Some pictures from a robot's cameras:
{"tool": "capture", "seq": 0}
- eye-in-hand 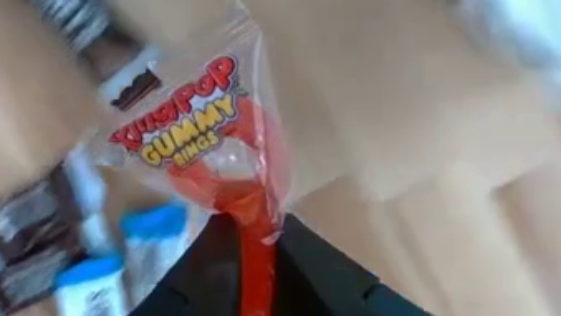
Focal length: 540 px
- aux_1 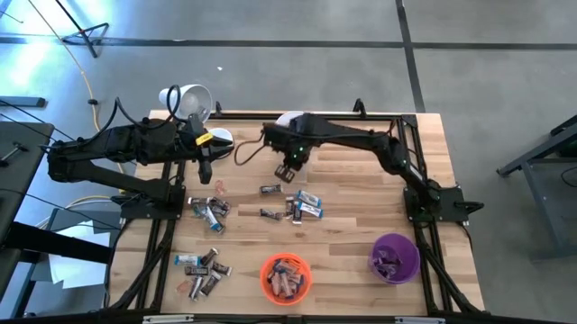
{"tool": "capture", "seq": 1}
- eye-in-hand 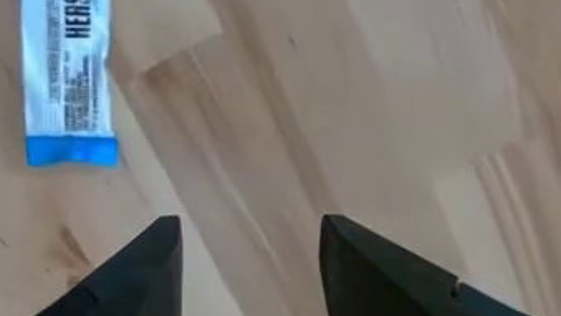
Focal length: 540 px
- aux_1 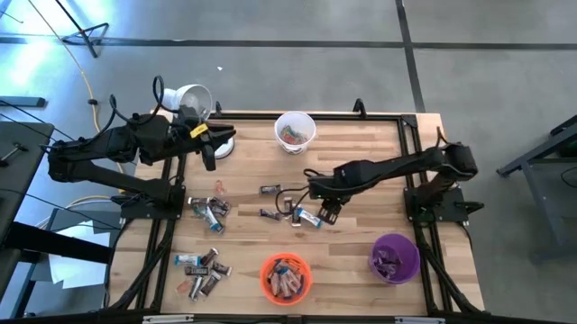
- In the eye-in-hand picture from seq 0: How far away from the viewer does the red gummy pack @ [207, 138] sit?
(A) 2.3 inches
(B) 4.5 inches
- (B) 4.5 inches
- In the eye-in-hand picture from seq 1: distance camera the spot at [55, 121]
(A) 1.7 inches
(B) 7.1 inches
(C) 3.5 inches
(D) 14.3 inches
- (B) 7.1 inches
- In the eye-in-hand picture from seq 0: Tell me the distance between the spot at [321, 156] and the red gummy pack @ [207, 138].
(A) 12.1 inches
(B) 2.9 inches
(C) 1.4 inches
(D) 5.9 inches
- (D) 5.9 inches
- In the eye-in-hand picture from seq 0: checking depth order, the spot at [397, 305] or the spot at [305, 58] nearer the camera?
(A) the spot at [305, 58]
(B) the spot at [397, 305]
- (B) the spot at [397, 305]
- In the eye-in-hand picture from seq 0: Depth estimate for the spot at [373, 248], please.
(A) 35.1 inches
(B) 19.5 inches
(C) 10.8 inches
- (C) 10.8 inches
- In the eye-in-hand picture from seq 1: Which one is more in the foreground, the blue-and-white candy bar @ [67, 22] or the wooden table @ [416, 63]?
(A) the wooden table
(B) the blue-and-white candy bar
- (B) the blue-and-white candy bar
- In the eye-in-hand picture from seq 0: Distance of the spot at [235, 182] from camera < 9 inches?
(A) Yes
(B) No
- (A) Yes
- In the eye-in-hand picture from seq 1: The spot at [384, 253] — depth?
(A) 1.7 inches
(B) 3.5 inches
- (B) 3.5 inches
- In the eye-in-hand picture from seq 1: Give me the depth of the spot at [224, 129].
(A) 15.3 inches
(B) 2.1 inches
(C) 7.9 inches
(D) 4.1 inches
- (C) 7.9 inches
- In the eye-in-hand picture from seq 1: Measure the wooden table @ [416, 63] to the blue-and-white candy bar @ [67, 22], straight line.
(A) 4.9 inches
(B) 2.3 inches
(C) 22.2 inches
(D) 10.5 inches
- (A) 4.9 inches
